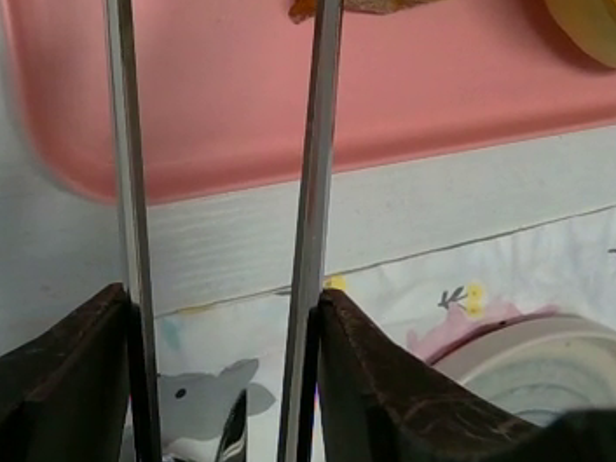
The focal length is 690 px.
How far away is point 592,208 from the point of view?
30.6 cm

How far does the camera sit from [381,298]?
26.9 centimetres

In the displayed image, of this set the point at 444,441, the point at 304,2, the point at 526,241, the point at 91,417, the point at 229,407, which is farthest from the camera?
the point at 526,241

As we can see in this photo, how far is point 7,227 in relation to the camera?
0.204 meters

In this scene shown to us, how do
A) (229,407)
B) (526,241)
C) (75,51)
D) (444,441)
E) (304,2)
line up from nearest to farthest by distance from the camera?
(444,441) → (75,51) → (304,2) → (229,407) → (526,241)

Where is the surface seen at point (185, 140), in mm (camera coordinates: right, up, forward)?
(-40, 29, 219)

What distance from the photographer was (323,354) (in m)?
0.131

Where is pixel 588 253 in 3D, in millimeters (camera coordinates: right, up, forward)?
(122, -10, 310)

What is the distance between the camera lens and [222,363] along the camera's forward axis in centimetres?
24.7

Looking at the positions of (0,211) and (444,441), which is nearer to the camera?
(444,441)

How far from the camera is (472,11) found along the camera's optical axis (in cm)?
25.1

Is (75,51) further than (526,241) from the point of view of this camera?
No

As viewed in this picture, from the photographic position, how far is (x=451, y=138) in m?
0.260

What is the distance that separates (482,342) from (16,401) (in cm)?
23.2

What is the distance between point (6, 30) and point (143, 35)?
4.0cm

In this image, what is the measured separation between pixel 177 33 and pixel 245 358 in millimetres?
116

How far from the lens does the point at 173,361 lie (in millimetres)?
238

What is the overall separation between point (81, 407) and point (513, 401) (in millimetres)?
241

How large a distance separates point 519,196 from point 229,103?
13.1 centimetres

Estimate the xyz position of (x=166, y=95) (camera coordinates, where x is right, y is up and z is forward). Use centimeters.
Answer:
(-4.5, 4.3, 21.2)

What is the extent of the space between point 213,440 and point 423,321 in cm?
9.5

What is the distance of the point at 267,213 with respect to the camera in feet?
0.787

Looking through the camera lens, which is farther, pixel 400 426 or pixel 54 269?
pixel 54 269
